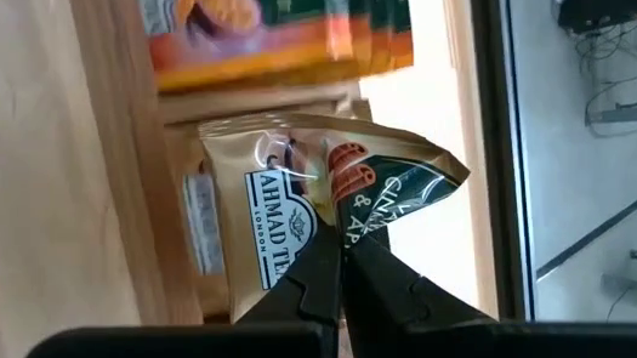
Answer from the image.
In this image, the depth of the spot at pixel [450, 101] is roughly 25.1 centimetres.
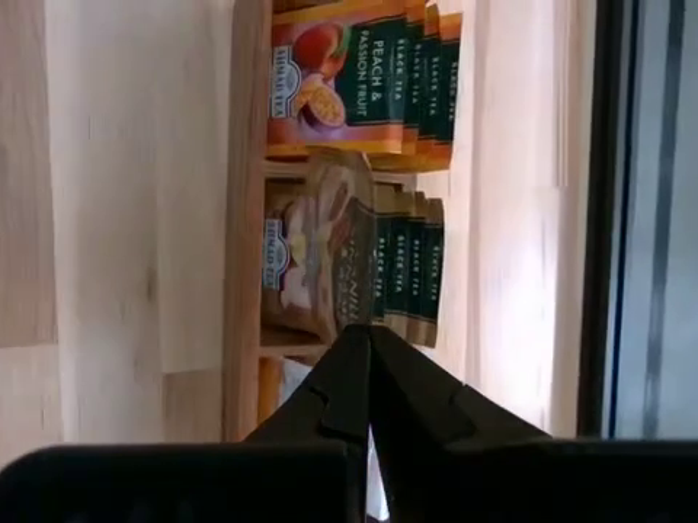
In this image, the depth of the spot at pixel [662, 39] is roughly 38.2 centimetres.
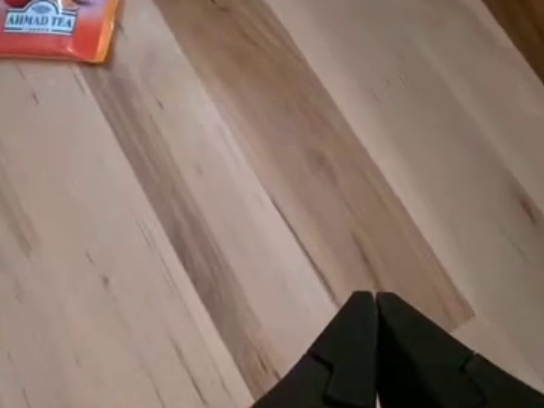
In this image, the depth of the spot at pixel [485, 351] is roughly 17.2 centimetres.
